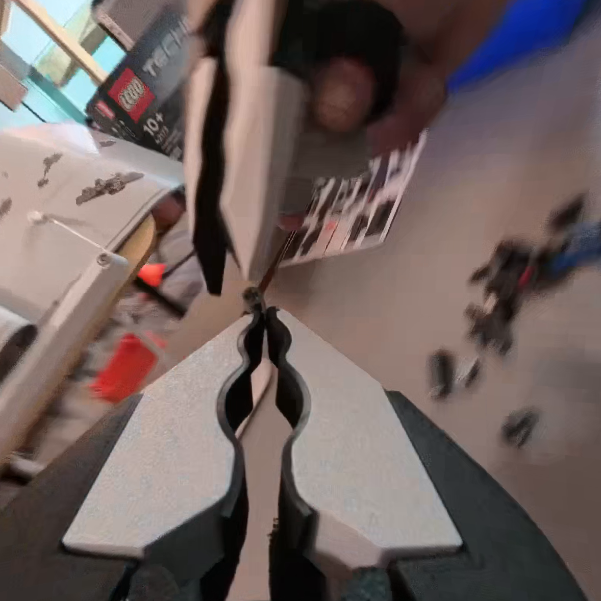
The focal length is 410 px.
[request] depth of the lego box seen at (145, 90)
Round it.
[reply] About 50 cm.
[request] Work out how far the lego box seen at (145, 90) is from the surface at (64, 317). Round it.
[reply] About 32 cm.
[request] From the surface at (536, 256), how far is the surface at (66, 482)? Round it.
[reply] About 30 cm.
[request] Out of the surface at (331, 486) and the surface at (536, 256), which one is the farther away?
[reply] The surface at (536, 256).
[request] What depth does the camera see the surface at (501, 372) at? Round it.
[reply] About 25 cm.
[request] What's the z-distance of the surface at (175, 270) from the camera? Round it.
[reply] About 338 cm.
